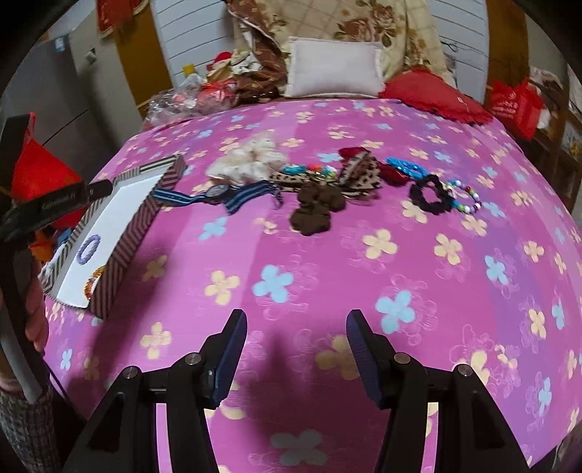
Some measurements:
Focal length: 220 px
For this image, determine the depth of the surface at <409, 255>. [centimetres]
approximately 20.8 cm

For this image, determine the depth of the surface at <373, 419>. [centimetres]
approximately 12.7 cm

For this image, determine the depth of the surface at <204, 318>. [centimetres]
approximately 19.7 cm

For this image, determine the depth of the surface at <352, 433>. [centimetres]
approximately 12.4 cm

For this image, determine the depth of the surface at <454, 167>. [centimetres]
approximately 29.7 cm

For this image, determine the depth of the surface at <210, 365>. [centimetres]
approximately 6.9 cm

